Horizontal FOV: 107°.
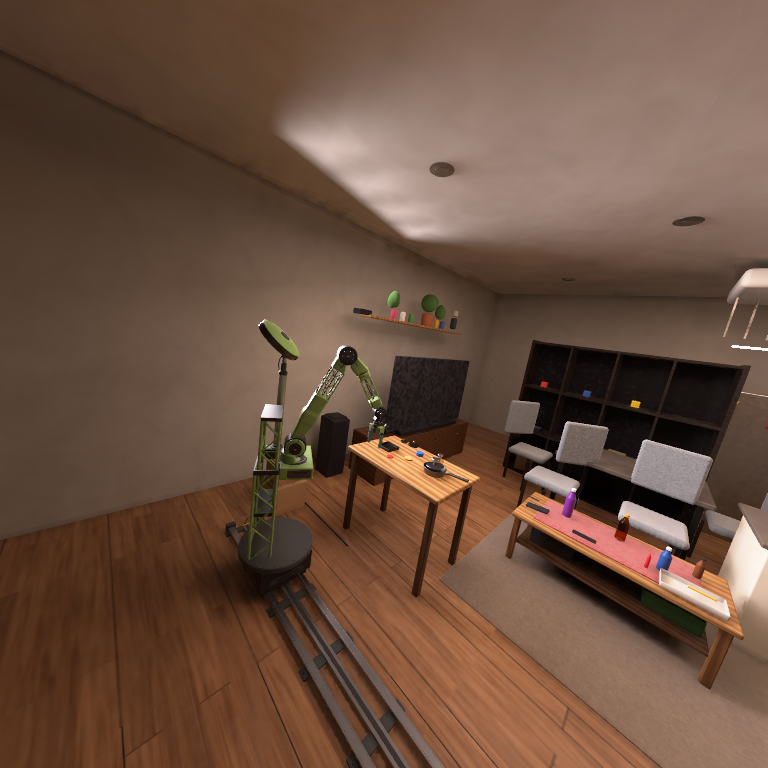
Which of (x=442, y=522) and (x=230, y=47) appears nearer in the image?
(x=230, y=47)

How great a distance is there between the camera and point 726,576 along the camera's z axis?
2383mm

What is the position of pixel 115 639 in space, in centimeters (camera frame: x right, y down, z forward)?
(-143.1, 136.1, 151.3)

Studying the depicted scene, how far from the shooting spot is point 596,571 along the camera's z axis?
226.7 centimetres

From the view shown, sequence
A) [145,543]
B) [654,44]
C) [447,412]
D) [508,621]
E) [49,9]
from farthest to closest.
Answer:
[447,412] → [145,543] → [508,621] → [49,9] → [654,44]

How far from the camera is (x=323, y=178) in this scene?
2417 millimetres

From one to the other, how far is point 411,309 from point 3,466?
422.9 centimetres

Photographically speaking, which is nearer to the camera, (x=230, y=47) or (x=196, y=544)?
(x=230, y=47)

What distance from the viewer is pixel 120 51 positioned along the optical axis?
1.45m

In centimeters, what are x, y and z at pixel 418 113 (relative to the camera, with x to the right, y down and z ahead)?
(18.9, -148.4, 155.7)

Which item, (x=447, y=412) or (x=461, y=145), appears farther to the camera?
(x=447, y=412)

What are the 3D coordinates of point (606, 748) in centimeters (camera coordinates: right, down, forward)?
(108.0, 177.0, 137.9)

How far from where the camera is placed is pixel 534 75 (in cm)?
124.7

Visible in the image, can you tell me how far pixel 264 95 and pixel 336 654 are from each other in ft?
10.39

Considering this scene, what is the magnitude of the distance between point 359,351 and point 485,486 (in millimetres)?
2474

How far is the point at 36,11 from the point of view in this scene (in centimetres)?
130.3

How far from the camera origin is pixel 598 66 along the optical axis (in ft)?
3.83

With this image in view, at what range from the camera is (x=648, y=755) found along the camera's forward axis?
53.80 inches

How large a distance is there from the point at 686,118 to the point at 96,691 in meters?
3.83

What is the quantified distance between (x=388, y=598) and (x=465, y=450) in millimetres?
3311

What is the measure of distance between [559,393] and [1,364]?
17.491 feet

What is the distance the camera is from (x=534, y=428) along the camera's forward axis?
4.29 metres

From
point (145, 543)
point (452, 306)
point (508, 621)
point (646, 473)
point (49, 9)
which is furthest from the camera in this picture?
point (452, 306)
